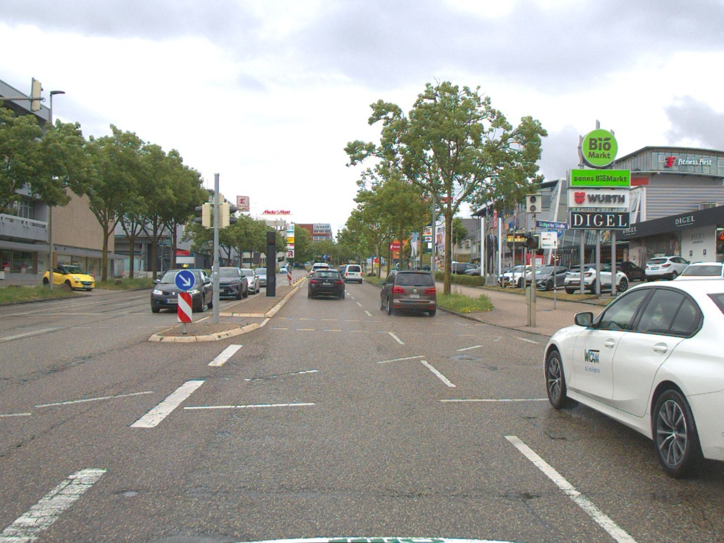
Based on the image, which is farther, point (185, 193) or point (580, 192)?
point (185, 193)

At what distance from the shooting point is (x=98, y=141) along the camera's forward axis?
2209 inches

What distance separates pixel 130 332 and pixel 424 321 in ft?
32.0

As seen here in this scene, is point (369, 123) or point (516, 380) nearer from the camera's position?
point (516, 380)

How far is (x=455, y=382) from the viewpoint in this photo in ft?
33.6

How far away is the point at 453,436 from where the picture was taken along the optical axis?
6824mm

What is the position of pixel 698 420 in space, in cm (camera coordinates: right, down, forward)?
(244, 103, 535)

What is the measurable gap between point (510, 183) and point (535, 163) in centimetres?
419

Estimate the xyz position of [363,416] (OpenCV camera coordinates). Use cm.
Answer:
(2, 146, 773)

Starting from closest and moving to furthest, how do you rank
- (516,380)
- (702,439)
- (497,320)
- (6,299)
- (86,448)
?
(702,439)
(86,448)
(516,380)
(497,320)
(6,299)

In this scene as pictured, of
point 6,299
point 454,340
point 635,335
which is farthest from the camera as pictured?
point 6,299

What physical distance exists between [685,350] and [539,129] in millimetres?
27271

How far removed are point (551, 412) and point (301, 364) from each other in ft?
15.9

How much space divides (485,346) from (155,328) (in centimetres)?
840

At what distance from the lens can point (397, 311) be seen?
27.7m

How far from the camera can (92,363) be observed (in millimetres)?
11663

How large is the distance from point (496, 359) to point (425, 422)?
5.85 meters

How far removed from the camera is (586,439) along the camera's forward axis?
6.91 m

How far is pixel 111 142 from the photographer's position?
5131 centimetres

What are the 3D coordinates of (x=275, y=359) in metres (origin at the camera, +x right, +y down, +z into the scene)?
(-1.48, 1.43, 12.56)

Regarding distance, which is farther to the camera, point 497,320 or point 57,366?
point 497,320

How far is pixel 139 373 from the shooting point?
34.6ft

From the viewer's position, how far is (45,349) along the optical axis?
13618 mm
